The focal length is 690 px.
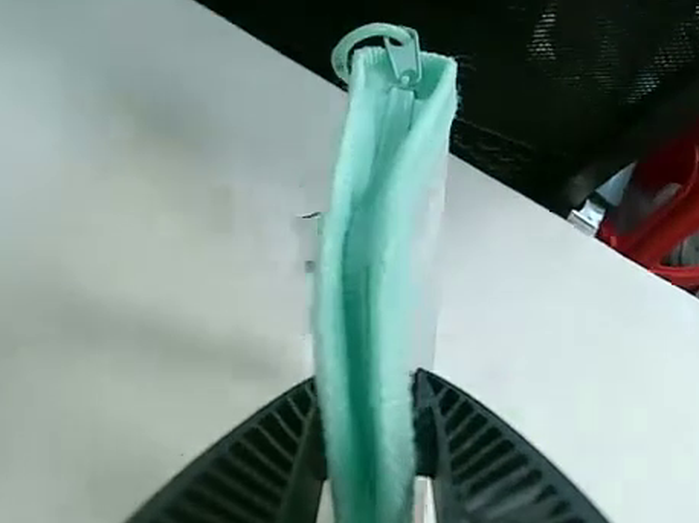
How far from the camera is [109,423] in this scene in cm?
27.2

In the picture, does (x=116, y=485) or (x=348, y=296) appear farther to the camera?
(x=116, y=485)

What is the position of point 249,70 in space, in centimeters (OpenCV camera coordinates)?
(-5.0, -9.5, 35.3)

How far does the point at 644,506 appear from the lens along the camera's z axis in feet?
1.043

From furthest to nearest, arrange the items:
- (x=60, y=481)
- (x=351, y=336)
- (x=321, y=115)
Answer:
(x=321, y=115) > (x=60, y=481) > (x=351, y=336)

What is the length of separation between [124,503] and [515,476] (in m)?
0.203

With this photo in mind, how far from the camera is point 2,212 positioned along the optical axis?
0.293 metres

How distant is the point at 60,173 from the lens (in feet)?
1.005

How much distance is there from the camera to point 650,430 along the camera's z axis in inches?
13.20

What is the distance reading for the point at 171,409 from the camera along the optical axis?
0.279 m

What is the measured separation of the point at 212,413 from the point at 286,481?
191 millimetres

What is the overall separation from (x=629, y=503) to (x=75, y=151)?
29.8 cm

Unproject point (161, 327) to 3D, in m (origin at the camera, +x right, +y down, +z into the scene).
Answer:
(-0.078, 0.027, 0.291)

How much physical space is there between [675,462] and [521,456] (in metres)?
0.274

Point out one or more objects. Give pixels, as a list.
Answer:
- black mesh office chair (602, 19)

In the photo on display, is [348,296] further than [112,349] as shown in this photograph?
No

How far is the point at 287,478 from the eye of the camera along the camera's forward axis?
0.330 feet

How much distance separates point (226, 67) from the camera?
35.0 cm
